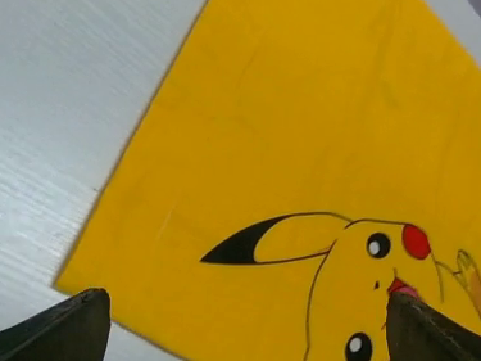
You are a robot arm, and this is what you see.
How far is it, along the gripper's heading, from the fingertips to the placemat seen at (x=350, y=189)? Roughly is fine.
8 in.
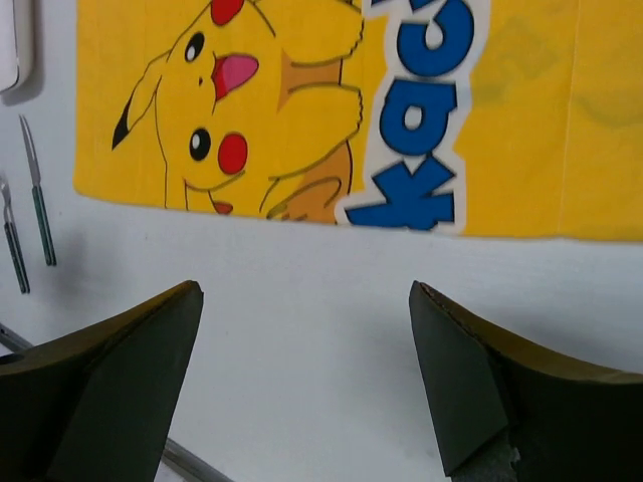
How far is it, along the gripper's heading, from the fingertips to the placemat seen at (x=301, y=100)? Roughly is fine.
7 in.
